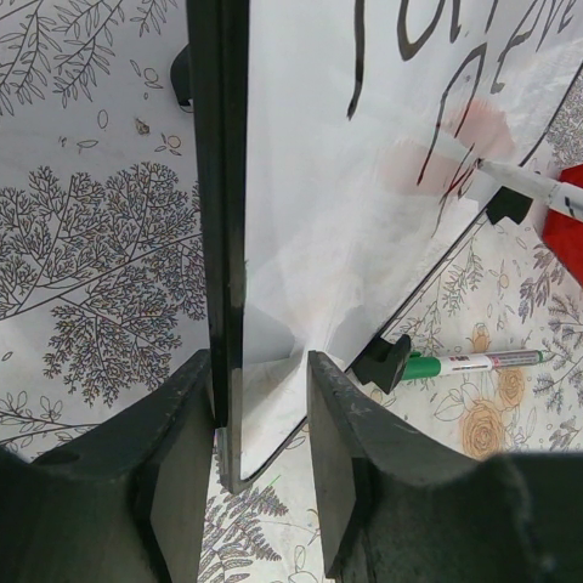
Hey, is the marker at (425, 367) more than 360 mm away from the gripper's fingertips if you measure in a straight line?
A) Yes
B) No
B

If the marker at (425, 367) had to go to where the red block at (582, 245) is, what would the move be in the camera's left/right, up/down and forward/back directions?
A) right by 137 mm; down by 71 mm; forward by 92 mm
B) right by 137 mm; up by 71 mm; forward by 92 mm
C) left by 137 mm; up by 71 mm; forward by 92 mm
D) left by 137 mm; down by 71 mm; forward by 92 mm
B

